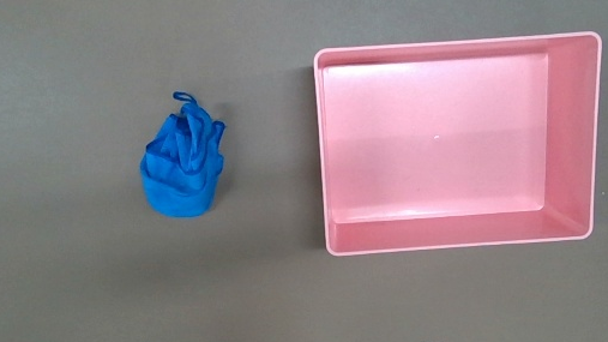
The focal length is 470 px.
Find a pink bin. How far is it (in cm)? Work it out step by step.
Pixel: (459, 143)
Endpoints: (320, 152), (595, 135)
Size in pixels = √((595 − 320)² + (152 − 135)²) = 276 px
Real size ≈ 33.5 cm
Depth = focal length × real size ÷ size in pixels = 470 × 33.5 ÷ 276 = 57.0 cm
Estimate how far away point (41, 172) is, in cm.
63.9
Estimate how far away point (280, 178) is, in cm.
63.9
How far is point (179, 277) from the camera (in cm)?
66.9
